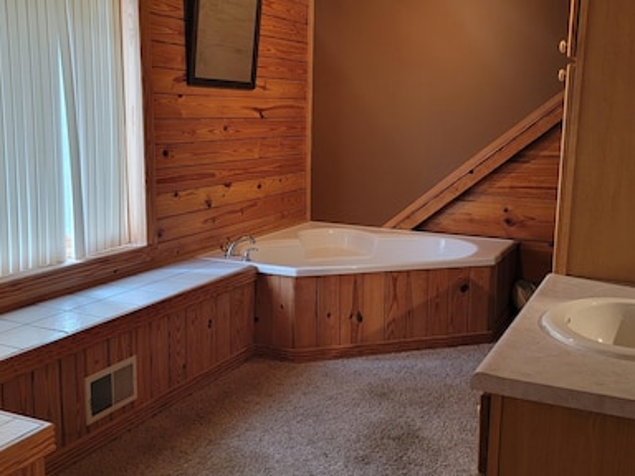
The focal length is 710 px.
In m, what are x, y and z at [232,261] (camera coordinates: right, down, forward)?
(-0.44, 0.12, 3.66)

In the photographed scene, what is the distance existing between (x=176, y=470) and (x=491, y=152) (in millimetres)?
2750

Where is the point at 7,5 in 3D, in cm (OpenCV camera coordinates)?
(-114, -85, 262)

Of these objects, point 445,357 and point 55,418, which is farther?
point 445,357

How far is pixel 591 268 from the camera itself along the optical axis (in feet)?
7.25

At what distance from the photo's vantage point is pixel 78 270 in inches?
121

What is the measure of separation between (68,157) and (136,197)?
44 cm

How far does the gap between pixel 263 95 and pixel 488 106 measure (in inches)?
54.3

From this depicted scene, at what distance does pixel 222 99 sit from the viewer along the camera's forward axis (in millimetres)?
3930

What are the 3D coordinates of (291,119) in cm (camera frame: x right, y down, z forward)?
(-17, -78, 466)

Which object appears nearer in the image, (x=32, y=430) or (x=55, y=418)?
(x=32, y=430)

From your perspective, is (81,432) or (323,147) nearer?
(81,432)

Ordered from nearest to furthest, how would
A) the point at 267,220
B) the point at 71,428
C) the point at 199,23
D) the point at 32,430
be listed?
the point at 32,430 < the point at 71,428 < the point at 199,23 < the point at 267,220

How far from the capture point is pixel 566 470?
1451 mm

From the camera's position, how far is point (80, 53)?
9.92 ft

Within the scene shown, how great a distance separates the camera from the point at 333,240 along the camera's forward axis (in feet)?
15.3

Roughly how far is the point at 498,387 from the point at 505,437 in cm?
12

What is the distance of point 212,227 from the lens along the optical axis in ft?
12.9

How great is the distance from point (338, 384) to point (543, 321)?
161cm

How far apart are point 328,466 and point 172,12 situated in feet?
7.45

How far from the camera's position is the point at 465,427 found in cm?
279

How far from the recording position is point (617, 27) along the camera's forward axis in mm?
2074

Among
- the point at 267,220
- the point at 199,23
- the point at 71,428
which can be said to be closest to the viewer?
the point at 71,428
